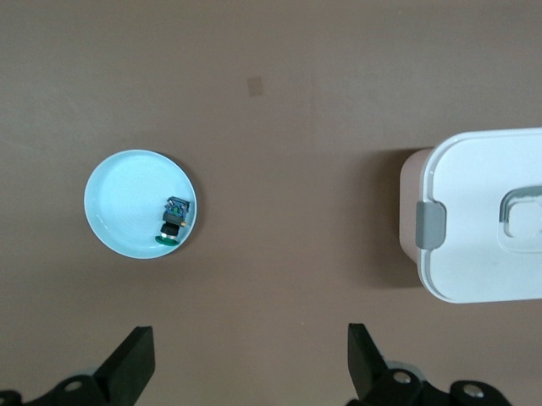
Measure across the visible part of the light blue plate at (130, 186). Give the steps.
True size ≈ 18.5 cm
Edges: (102, 242), (178, 166)
Apparent size = √((178 − 102)² + (242 − 166)²) = 107 px
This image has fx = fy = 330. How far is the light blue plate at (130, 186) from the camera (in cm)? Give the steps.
Depth = focal length × true size / apparent size = 330 × 18.5 / 107 = 57.1 cm
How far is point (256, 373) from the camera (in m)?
0.63
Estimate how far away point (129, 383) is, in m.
0.12
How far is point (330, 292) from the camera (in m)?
0.60
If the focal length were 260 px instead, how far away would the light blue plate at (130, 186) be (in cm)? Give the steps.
Depth = focal length × true size / apparent size = 260 × 18.5 / 107 = 45.0 cm
